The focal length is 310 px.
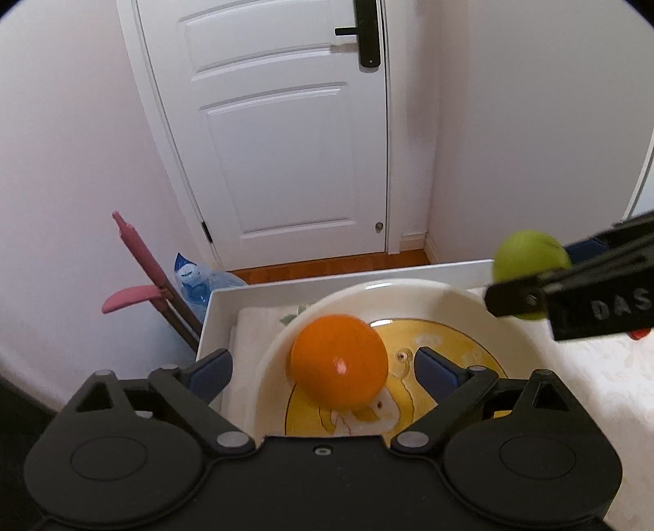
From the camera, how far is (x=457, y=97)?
75.1 centimetres

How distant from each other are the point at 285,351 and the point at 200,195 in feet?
3.54

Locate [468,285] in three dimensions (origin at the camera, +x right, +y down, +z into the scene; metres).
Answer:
(0.127, 0.004, 0.246)

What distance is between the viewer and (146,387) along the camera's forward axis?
0.08 m

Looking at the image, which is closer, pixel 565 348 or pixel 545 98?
pixel 565 348

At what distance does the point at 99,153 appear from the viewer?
600mm

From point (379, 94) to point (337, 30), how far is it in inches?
10.76

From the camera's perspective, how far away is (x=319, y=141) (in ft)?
3.26

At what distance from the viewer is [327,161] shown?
1.05m

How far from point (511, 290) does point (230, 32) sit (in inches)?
40.28

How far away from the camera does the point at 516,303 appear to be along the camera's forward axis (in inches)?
4.49

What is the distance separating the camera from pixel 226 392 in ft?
0.67

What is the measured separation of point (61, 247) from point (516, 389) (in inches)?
29.73

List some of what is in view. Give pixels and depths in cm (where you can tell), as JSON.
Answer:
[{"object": "white worktop", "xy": [228, 295], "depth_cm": 23.6}, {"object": "orange", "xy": [339, 361], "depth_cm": 16.7}, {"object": "white bowl", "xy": [482, 310]}]

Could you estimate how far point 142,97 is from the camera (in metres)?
0.76

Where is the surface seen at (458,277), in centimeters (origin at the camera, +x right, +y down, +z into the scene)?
(11.3, -0.3, 23.9)

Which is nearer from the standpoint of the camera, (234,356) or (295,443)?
(295,443)

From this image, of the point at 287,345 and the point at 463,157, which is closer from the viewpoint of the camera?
the point at 287,345
